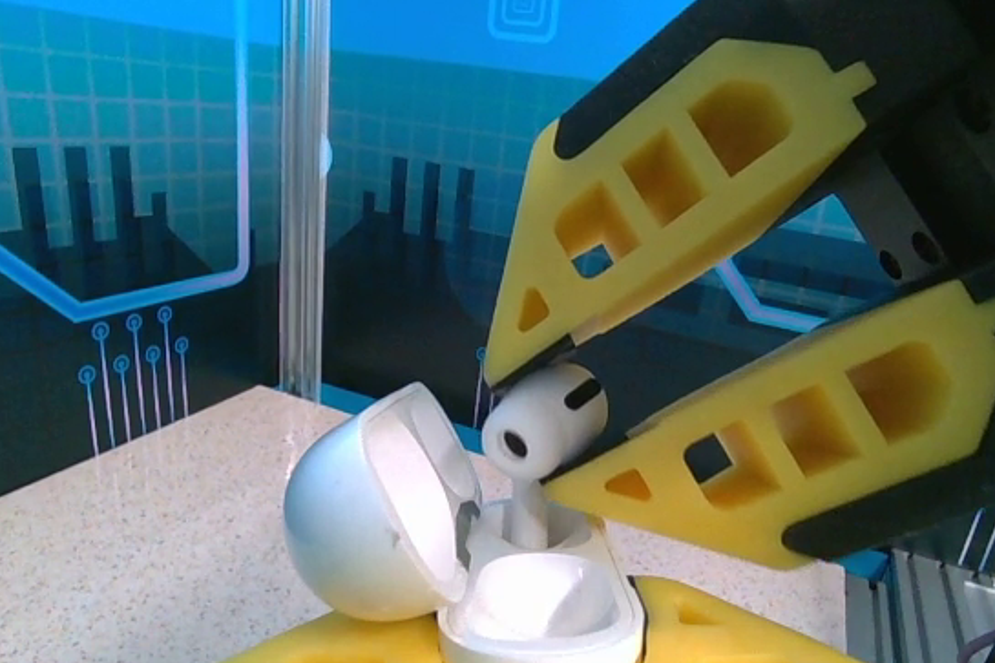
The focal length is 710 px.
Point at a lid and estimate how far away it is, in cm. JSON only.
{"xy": [384, 490], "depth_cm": 6.9}
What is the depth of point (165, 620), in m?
0.51
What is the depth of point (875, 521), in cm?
8.7
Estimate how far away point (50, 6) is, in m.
0.56
